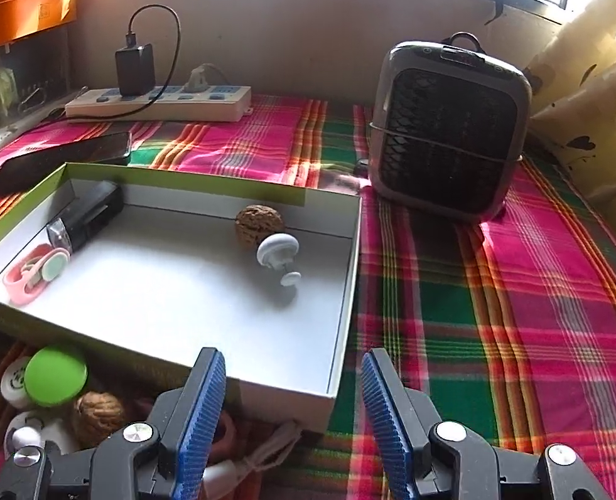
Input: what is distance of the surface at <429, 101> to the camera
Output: 25.0 cm
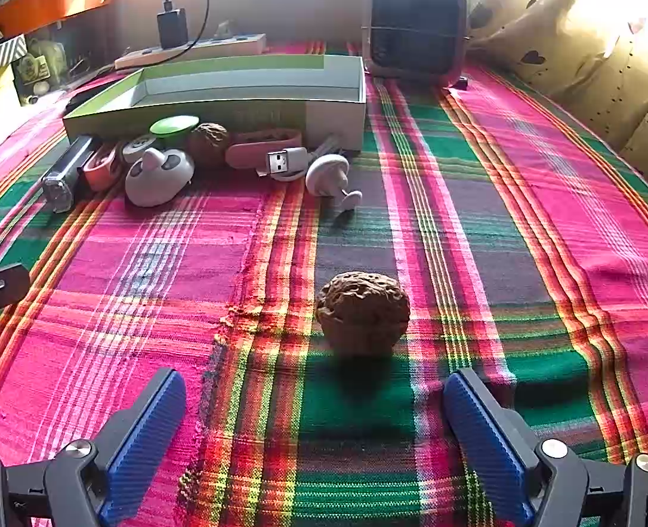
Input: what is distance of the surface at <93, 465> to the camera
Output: 5.8 cm
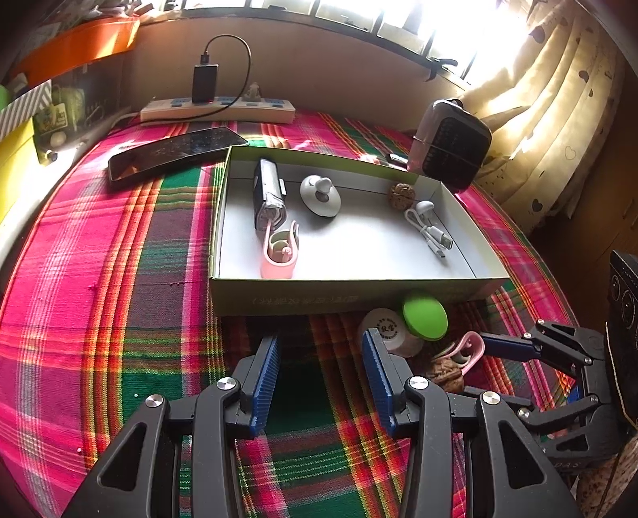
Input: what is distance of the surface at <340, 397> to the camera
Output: 11.8 cm
